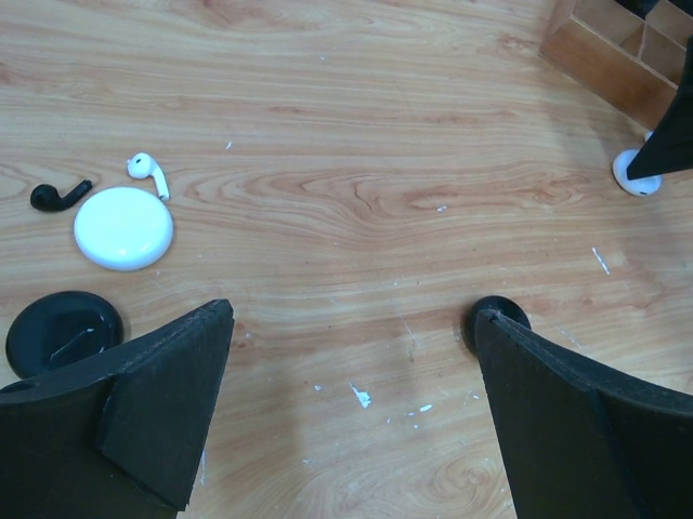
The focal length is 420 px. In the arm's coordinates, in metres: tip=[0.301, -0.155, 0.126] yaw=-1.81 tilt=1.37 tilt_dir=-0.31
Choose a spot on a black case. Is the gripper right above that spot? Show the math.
Black case: at (63, 330)
Where the gripper would land: (292, 380)
Error right in the picture ≈ -0.116 m
Error up in the picture ≈ 0.009 m
Picture right, in the arm's axes = (cos(yaw), sin(yaw)) = (cos(-1.81), sin(-1.81)) = (-0.237, -0.972)
Picture up, in the arm's axes = (-sin(yaw), cos(yaw)) = (0.972, -0.237)
Move = error right × picture right + error up × picture up = -0.116 × (-0.237, -0.972) + 0.009 × (0.972, -0.237) = (0.036, 0.111) m
Goal = tip + move = (0.301, -0.155) + (0.036, 0.111) = (0.337, -0.044) m
Length of the move = √(0.036² + 0.111²) = 0.117 m
Lined up (within 0.02 m)? 0.117 ≥ 0.02, so no
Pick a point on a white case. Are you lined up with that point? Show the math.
White case: at (122, 227)
Where the gripper would land: (292, 380)
Error right in the picture ≈ -0.104 m
Error up in the picture ≈ 0.068 m
Picture right, in the arm's axes = (cos(yaw), sin(yaw)) = (cos(-1.81), sin(-1.81)) = (-0.237, -0.972)
Picture up, in the arm's axes = (-sin(yaw), cos(yaw)) = (0.972, -0.237)
Move = error right × picture right + error up × picture up = -0.104 × (-0.237, -0.972) + 0.068 × (0.972, -0.237) = (0.091, 0.085) m
Goal = tip + move = (0.301, -0.155) + (0.091, 0.085) = (0.392, -0.070) m
Length of the move = √(0.091² + 0.085²) = 0.125 m
Lined up (within 0.02 m)? 0.125 ≥ 0.02, so no
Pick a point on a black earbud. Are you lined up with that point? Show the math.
Black earbud: at (56, 196)
Where the gripper would land: (292, 380)
Error right in the picture ≈ -0.144 m
Error up in the picture ≈ 0.085 m
Picture right, in the arm's axes = (cos(yaw), sin(yaw)) = (cos(-1.81), sin(-1.81)) = (-0.237, -0.972)
Picture up, in the arm's axes = (-sin(yaw), cos(yaw)) = (0.972, -0.237)
Move = error right × picture right + error up × picture up = -0.144 × (-0.237, -0.972) + 0.085 × (0.972, -0.237) = (0.117, 0.120) m
Goal = tip + move = (0.301, -0.155) + (0.117, 0.120) = (0.418, -0.035) m
Length of the move = √(0.117² + 0.120²) = 0.168 m
Lined up (within 0.02 m)? 0.168 ≥ 0.02, so no
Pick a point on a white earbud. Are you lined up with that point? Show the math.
White earbud: at (146, 171)
Where the gripper would land: (292, 380)
Error right in the picture ≈ -0.104 m
Error up in the picture ≈ 0.115 m
Picture right, in the arm's axes = (cos(yaw), sin(yaw)) = (cos(-1.81), sin(-1.81)) = (-0.237, -0.972)
Picture up, in the arm's axes = (-sin(yaw), cos(yaw)) = (0.972, -0.237)
Move = error right × picture right + error up × picture up = -0.104 × (-0.237, -0.972) + 0.115 × (0.972, -0.237) = (0.136, 0.074) m
Goal = tip + move = (0.301, -0.155) + (0.136, 0.074) = (0.437, -0.081) m
Length of the move = √(0.136² + 0.074²) = 0.155 m
Lined up (within 0.02 m)? 0.155 ≥ 0.02, so no
